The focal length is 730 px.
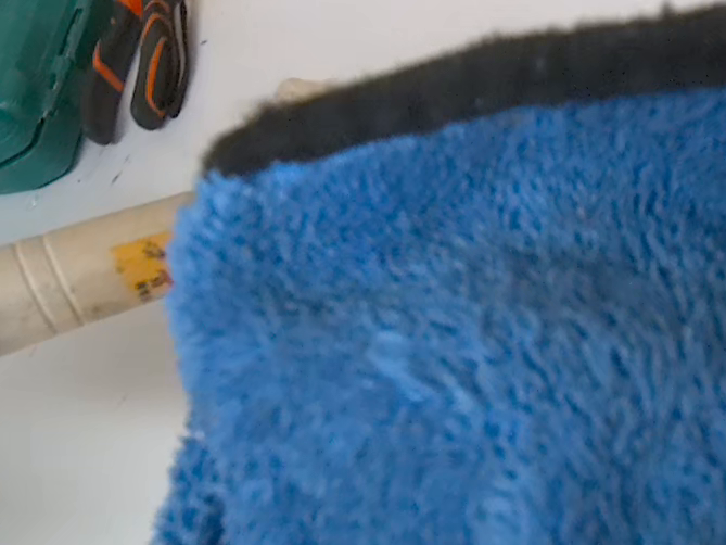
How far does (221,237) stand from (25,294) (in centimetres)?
15.9

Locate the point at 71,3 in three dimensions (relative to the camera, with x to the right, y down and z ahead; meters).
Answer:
(-0.172, -0.152, 0.552)

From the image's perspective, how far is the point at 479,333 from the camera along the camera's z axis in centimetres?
6.3

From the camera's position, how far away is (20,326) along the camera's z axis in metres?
0.221

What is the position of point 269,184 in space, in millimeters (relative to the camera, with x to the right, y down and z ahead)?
(-8, -7, 76)

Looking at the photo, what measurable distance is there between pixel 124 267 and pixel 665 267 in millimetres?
187

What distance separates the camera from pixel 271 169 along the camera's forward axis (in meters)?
0.077

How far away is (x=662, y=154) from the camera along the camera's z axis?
6.2 centimetres

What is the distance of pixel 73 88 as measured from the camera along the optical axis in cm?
53.9

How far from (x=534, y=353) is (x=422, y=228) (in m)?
0.017

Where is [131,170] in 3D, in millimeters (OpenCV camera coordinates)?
(-133, -54, 513)

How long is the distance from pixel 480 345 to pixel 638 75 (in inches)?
1.04

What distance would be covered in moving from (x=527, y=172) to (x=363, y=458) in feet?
0.094

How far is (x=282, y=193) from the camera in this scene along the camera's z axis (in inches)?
2.97

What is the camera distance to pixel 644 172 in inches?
2.49

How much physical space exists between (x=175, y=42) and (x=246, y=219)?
1.584 feet

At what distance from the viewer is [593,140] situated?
0.211 ft

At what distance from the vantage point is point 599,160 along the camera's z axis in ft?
0.211
